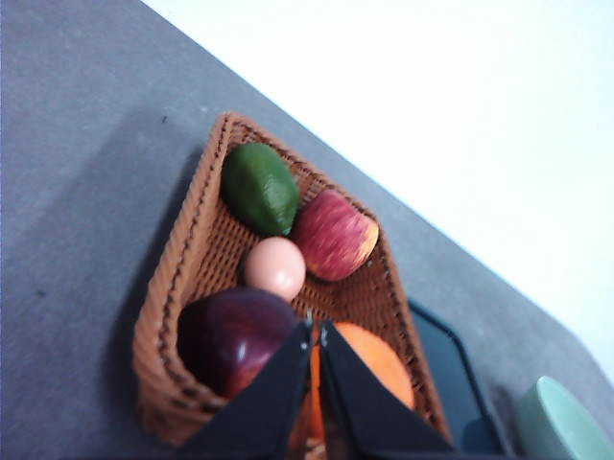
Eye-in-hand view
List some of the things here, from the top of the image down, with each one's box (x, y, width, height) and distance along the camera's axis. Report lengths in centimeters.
- brown wicker basket: [133, 113, 316, 332], 31.0 cm
- green avocado: [222, 143, 77, 93], 34.8 cm
- red apple: [291, 189, 88, 92], 35.4 cm
- pink egg: [245, 237, 61, 65], 29.6 cm
- red apple: [177, 288, 120, 111], 19.7 cm
- dark blue tray: [409, 300, 102, 154], 42.1 cm
- orange fruit: [310, 322, 104, 118], 25.7 cm
- light green bowl: [516, 377, 98, 83], 42.6 cm

